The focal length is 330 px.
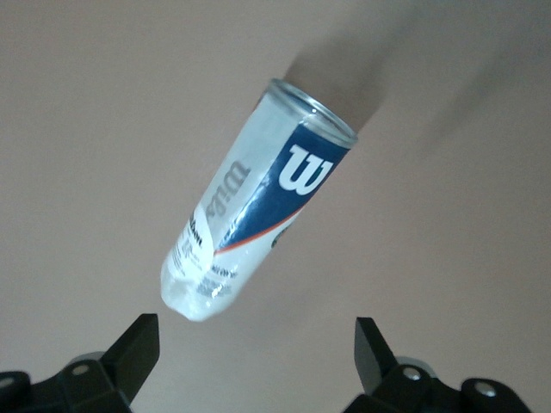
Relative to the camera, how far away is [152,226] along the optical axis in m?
0.350

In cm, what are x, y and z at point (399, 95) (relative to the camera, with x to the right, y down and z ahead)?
(9.6, -9.1, 26.3)

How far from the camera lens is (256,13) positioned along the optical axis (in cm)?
25.7

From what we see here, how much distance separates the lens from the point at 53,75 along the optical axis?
0.304 m

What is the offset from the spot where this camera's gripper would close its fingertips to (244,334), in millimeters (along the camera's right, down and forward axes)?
(-28, 83, 224)

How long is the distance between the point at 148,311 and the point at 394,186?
31.5cm

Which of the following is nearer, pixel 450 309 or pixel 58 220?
pixel 450 309

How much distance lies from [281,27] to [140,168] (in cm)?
18.3

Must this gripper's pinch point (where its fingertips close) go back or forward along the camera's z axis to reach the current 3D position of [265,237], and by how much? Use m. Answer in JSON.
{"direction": "forward", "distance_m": 0.091}

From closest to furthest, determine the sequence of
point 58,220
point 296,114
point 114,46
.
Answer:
1. point 296,114
2. point 114,46
3. point 58,220

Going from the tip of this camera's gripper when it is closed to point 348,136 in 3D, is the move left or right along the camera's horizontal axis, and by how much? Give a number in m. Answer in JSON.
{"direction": "right", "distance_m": 0.057}

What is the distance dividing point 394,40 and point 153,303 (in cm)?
36.4

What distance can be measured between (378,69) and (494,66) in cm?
8.3

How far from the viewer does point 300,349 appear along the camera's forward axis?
38.4 centimetres

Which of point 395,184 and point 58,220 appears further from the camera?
point 58,220

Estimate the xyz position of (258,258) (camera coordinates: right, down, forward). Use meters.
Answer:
(-0.016, 0.039, 0.272)

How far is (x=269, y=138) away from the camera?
220mm

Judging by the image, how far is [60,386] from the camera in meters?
0.097

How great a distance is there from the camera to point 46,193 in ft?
1.169

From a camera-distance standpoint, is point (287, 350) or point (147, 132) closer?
point (147, 132)

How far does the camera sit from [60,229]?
0.373 metres

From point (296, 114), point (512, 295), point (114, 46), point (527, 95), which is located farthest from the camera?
point (512, 295)

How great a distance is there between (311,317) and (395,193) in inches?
6.44

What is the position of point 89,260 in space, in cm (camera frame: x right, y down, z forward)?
(-21.9, 5.8, 38.3)

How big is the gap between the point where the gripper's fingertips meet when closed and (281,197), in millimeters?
101

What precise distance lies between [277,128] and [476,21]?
0.540 ft

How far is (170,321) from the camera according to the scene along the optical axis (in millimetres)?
400
